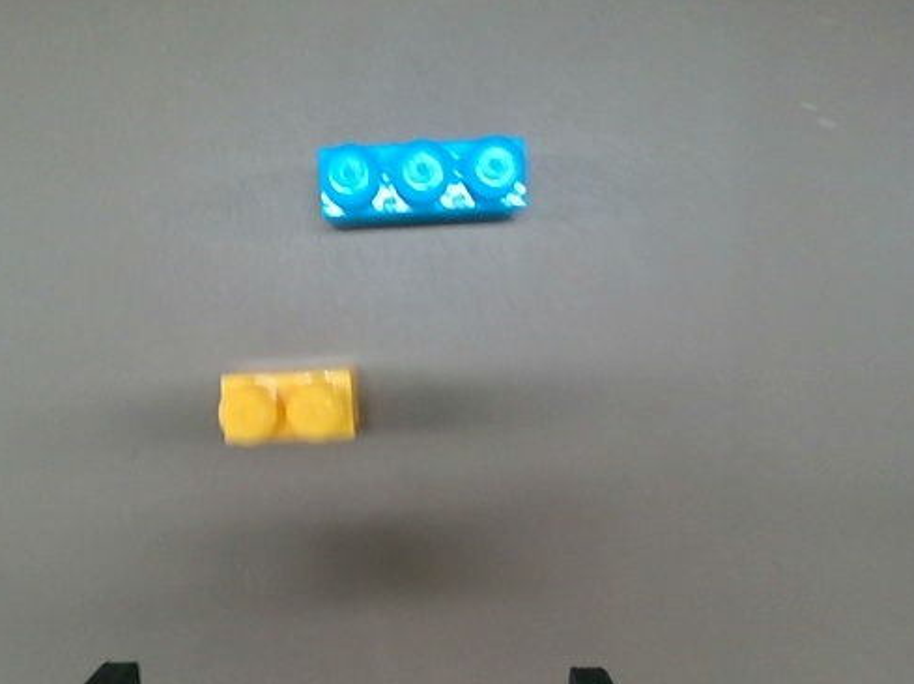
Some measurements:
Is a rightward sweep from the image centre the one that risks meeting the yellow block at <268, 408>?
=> No
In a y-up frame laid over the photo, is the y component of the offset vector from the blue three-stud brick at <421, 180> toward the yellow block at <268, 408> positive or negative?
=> Negative
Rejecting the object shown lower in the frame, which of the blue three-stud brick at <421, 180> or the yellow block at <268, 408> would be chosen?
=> The blue three-stud brick
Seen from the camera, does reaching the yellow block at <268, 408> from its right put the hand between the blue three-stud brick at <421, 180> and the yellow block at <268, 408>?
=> Yes
